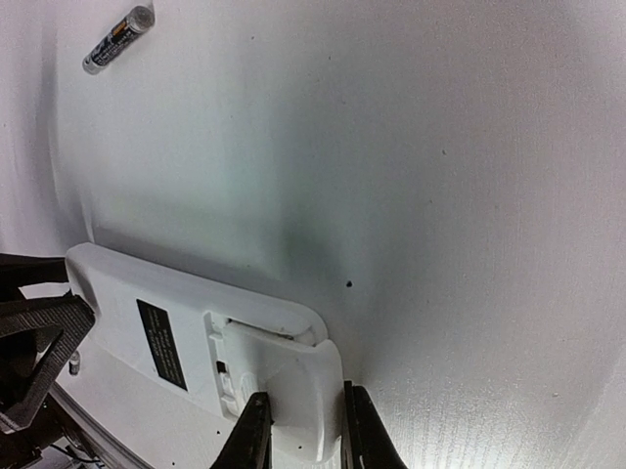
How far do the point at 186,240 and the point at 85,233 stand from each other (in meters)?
0.089

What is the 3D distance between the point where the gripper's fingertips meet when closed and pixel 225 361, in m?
0.028

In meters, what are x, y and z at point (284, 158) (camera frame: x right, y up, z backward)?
(-0.006, 0.020, -0.087)

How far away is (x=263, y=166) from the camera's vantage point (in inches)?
3.58

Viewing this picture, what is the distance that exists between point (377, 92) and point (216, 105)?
1.90 inches

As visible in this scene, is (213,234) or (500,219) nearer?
(500,219)

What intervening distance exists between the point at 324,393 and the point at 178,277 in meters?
0.060

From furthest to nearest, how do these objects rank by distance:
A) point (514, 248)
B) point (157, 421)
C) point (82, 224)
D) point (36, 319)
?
point (157, 421) > point (82, 224) > point (36, 319) > point (514, 248)

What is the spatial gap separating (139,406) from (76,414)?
0.259 m

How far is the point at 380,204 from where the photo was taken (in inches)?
3.09

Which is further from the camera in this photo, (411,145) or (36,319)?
(36,319)

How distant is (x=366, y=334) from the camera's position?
9.0 centimetres

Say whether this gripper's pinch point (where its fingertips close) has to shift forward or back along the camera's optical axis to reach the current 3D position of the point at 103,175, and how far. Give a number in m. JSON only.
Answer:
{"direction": "forward", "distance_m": 0.040}

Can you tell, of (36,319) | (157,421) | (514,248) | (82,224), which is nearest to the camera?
(514,248)

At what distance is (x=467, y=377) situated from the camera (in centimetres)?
7.9

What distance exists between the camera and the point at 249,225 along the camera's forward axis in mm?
99

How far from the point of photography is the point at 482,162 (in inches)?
2.53

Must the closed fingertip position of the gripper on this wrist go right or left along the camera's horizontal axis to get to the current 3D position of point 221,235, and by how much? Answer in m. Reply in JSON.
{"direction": "left", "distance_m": 0.026}

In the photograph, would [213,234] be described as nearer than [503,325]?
No

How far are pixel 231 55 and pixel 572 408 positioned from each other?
0.461ft

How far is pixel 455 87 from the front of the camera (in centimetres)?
6.2

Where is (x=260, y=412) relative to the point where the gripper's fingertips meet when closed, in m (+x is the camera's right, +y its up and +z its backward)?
(-0.011, 0.006, 0.015)

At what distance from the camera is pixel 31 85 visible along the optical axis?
162mm

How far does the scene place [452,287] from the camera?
75mm

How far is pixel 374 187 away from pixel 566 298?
0.179 feet

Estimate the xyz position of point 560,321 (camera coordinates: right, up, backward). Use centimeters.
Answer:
(6.1, -2.1, -6.3)

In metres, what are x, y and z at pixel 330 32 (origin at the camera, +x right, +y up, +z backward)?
(0.006, 0.049, -0.071)
